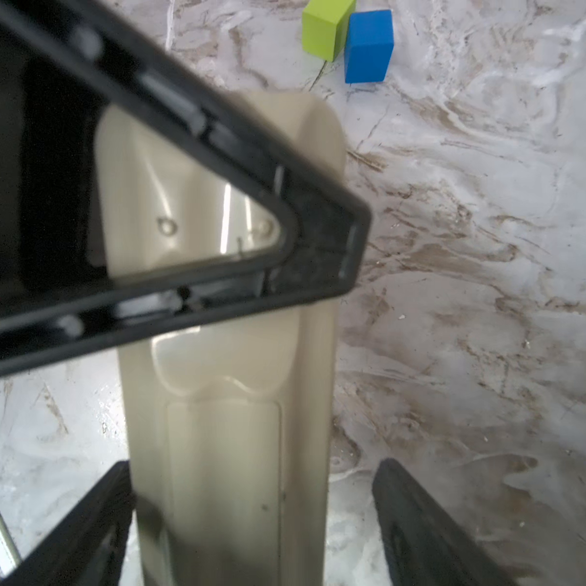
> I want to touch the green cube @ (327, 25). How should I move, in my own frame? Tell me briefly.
5.7 centimetres to the right, 14.1 centimetres up and 23.7 centimetres forward from the fingertips.
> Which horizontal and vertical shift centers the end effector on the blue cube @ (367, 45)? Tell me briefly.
8.2 centimetres to the right and 12.7 centimetres up to line up with the blue cube @ (367, 45).
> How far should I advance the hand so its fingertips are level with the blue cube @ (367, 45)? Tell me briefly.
Around 21.7 centimetres forward.
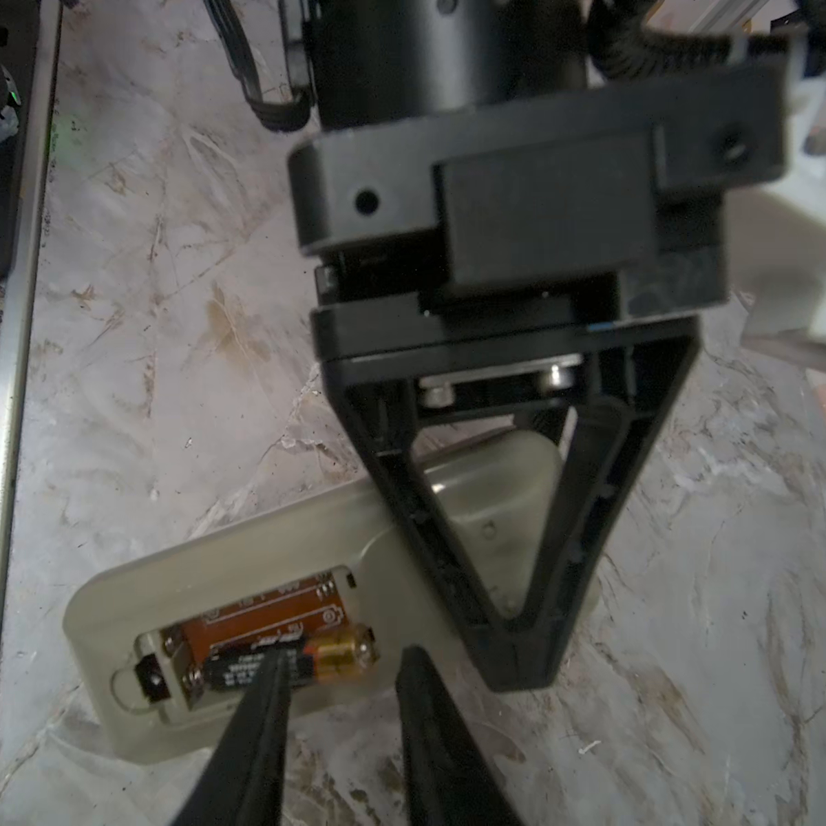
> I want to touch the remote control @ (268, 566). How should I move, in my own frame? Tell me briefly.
1.7 centimetres to the left, 0.7 centimetres up and 2.1 centimetres forward from the fingertips.
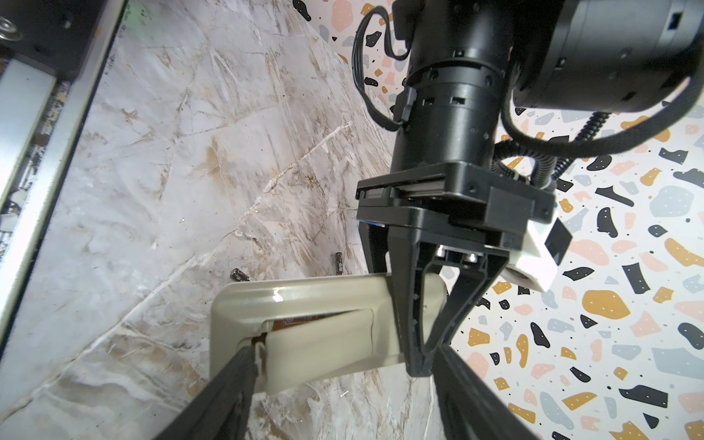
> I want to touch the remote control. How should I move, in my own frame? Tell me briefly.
1.8 centimetres to the left, 0.6 centimetres up and 2.6 centimetres forward from the fingertips.
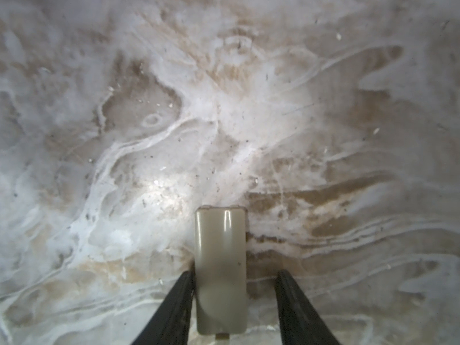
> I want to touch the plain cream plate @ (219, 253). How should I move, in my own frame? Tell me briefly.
0.6 centimetres to the left, 1.7 centimetres up and 0.1 centimetres forward from the fingertips.
